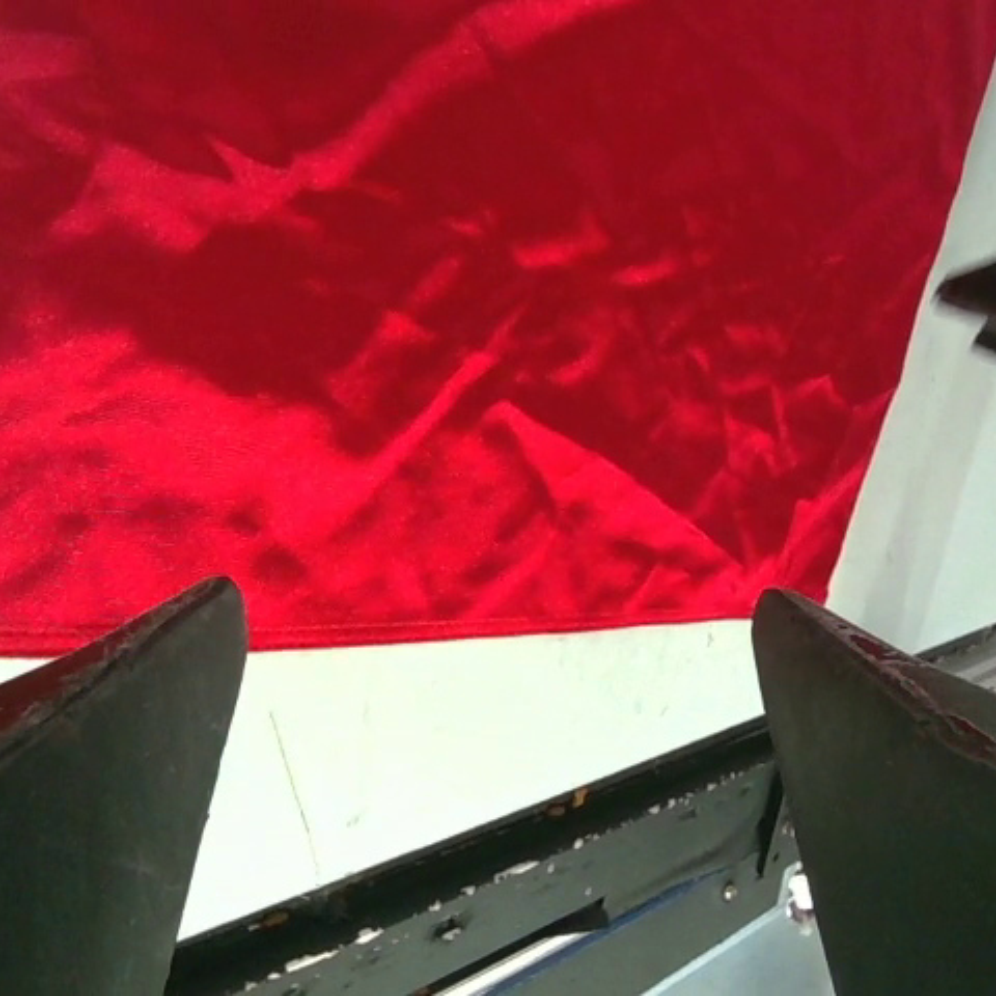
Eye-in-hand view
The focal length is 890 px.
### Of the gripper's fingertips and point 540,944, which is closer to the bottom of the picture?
point 540,944

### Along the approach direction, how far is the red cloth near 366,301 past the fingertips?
0.123 m

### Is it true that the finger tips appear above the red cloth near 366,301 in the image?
no

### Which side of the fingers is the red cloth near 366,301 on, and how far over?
0.037 m to the left

